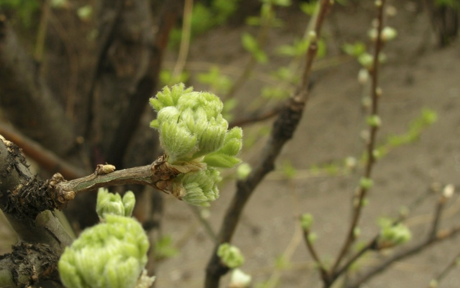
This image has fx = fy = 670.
the spot at pixel <117, 229> to the thin twig at <113, 178> straight line = 17 mm
depth at the green sprout at <195, 141> = 162 mm
estimated depth of the thin twig at <113, 178> = 163 mm
real distance the spot at pixel <37, 193> to the green sprout at <195, 141> = 41 mm
camera-to-spot at pixel <117, 229> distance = 150 mm
lens-to-spot at pixel <37, 193> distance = 163 mm
the spot at pixel <26, 225> depth (from camera) = 169 mm
